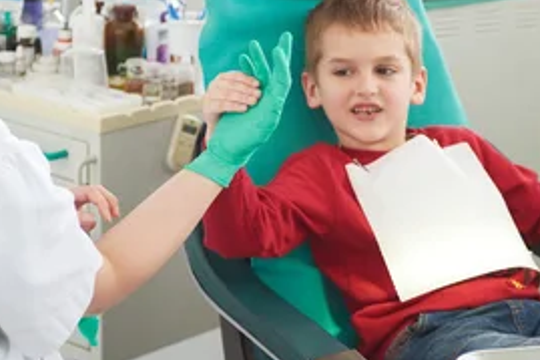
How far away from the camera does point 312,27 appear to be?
2.22 meters

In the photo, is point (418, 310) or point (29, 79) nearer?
point (418, 310)

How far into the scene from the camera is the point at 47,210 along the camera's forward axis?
5.06 ft

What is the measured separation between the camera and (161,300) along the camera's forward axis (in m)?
2.78

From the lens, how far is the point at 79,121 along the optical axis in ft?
8.27

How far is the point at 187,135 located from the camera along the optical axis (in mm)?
2594

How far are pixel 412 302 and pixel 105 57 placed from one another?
88 centimetres

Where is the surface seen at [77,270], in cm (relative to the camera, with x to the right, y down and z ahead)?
(-21, 10, 157)

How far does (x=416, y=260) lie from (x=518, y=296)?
0.58 ft

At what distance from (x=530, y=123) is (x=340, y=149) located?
91cm

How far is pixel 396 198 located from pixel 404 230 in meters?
0.05

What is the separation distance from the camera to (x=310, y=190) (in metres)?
2.13

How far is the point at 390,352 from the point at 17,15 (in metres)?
1.14

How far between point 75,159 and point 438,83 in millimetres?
666

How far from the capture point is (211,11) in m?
2.23

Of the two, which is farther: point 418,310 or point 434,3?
point 434,3

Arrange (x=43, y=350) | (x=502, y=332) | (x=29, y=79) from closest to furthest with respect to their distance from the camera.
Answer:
(x=43, y=350), (x=502, y=332), (x=29, y=79)

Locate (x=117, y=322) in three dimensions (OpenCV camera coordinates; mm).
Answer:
(-286, 268, 2701)

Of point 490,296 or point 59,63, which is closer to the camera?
point 490,296

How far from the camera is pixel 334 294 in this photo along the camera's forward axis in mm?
2209

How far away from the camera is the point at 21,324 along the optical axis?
1.56 metres

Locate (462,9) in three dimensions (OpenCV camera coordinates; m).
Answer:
(0.39, -0.35, 2.85)

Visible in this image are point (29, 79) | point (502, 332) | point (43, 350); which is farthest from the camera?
point (29, 79)
